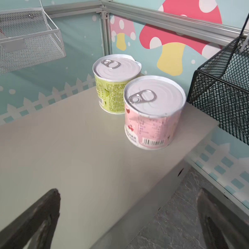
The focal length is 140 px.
(1) How do I reposition the tool tip sideways and up or down so it's aimed at the pink can @ (154,112)?
[A] 3.1 cm to the right, 2.5 cm down [B] 3.1 cm to the right, 2.5 cm up [C] 3.1 cm to the left, 2.5 cm up [D] 3.1 cm to the left, 2.5 cm down
Solution: [B]
(2) Where does the green can @ (115,84) sit laterally compared with the fingertips?
Solution: 1.5 cm to the left.
(3) The green can @ (115,84): still ahead of the fingertips after they advance 8.1 cm in the direction they face?
[A] No [B] Yes
Solution: [B]
(4) Compute the up-down displacement of the green can @ (115,84) from the gripper's pointing axis in the gripper's frame.
[A] 4.0 cm up [B] 4.0 cm down
Solution: [A]
